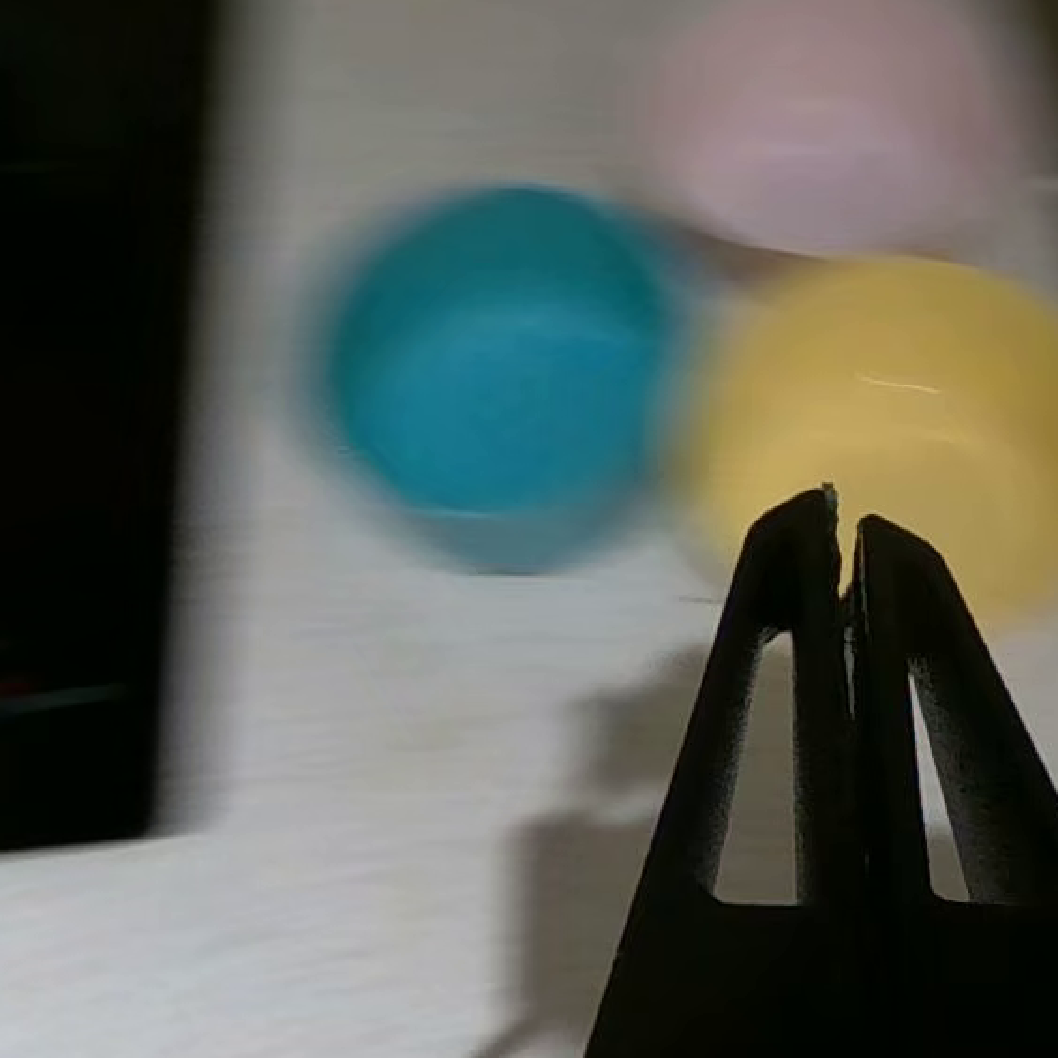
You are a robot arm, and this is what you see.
estimated width of the blue bowl seen at (488,377):
4.6 inches
the yellow bowl seen at (905,383) depth:
16.0 inches
